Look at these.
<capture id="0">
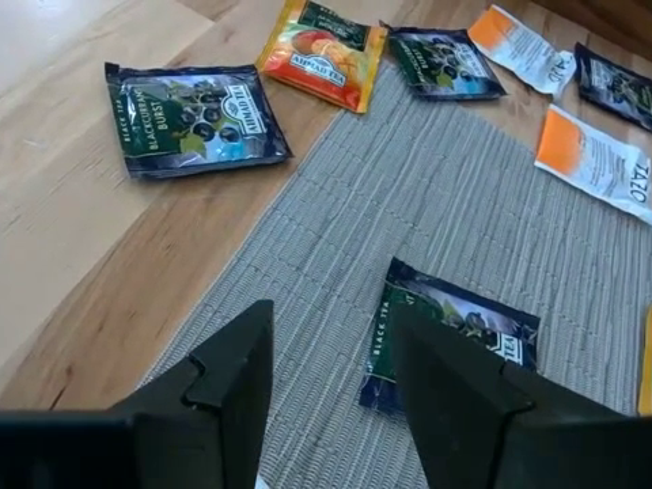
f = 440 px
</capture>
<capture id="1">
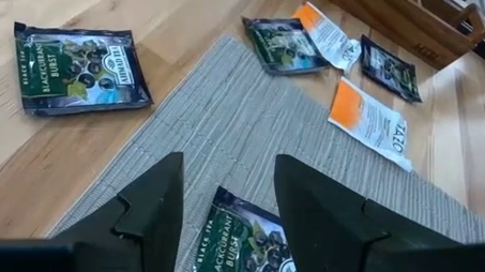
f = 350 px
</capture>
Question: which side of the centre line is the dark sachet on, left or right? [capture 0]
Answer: left

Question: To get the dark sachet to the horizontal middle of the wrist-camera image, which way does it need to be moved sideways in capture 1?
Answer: right

